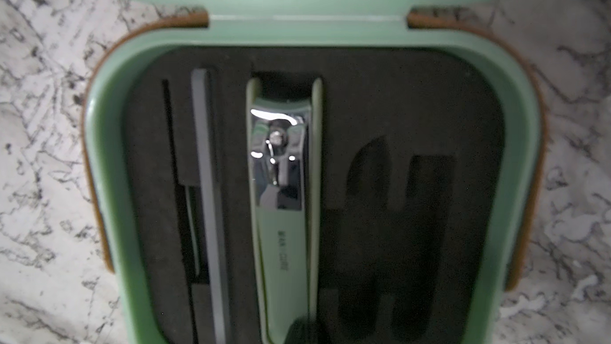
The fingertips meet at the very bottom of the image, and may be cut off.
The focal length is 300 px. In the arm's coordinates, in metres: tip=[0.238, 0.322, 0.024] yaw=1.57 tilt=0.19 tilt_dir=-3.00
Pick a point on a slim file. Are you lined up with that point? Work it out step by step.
Slim file: at (210, 214)
Going straight down, the gripper lands at: (312, 309)
Gap right in the picture: about -0.029 m
Gap up in the picture: about 0.042 m
Picture right, in the arm's axes = (cos(yaw), sin(yaw)) = (cos(1.57), sin(1.57)) = (0.001, 1.000)
Picture up, in the arm's axes = (-sin(yaw), cos(yaw)) = (-1.000, 0.001)
Move = gap right * picture right + gap up * picture up = -0.029 * (0.001, 1.000) + 0.042 * (-1.000, 0.001) = (-0.042, -0.029) m
Goal = tip + move = (0.238, 0.322) + (-0.042, -0.029) = (0.196, 0.293) m
Length of the move = sqrt((-0.042)^2 + (-0.029)^2) = 0.051 m
Lined up (within 0.02 m)? 0.051 >= 0.02, so no
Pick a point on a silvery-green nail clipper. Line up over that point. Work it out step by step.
Silvery-green nail clipper: at (285, 214)
Going straight down, the gripper lands at: (312, 309)
Gap right in the picture: about -0.007 m
Gap up in the picture: about 0.042 m
Picture right, in the arm's axes = (cos(yaw), sin(yaw)) = (cos(1.57), sin(1.57)) = (0.001, 1.000)
Picture up, in the arm's axes = (-sin(yaw), cos(yaw)) = (-1.000, 0.001)
Move = gap right * picture right + gap up * picture up = -0.007 * (0.001, 1.000) + 0.042 * (-1.000, 0.001) = (-0.042, -0.007) m
Goal = tip + move = (0.238, 0.322) + (-0.042, -0.007) = (0.196, 0.315) m
Length of the move = sqrt((-0.042)^2 + (-0.007)^2) = 0.043 m
Lined up already (within 0.02 m)? 0.043 >= 0.02, so no
